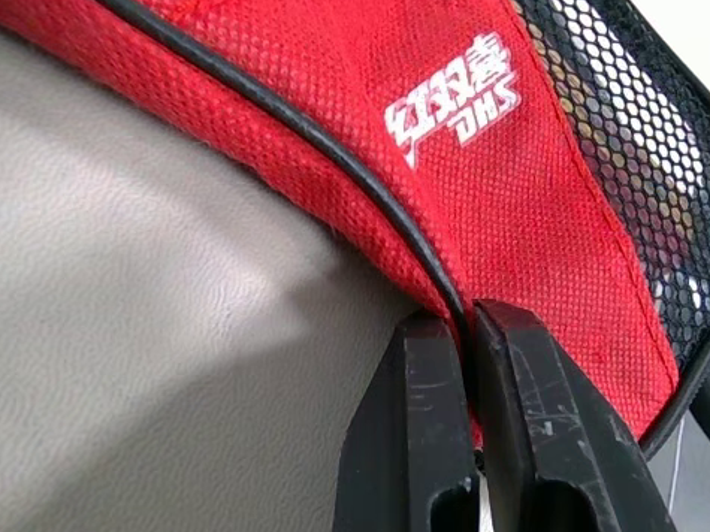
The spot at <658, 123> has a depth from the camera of 14.8 centimeters.
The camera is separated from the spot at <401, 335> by 8.0 centimeters.
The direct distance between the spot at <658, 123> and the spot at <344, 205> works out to 10.6 centimeters.
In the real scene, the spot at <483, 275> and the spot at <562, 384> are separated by 3.7 centimeters, point to point.
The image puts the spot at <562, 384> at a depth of 6.9 centimeters.
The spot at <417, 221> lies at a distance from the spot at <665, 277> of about 8.2 centimeters.
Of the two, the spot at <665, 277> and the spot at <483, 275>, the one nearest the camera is the spot at <483, 275>.
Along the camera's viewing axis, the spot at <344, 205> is 8.6 centimeters out.
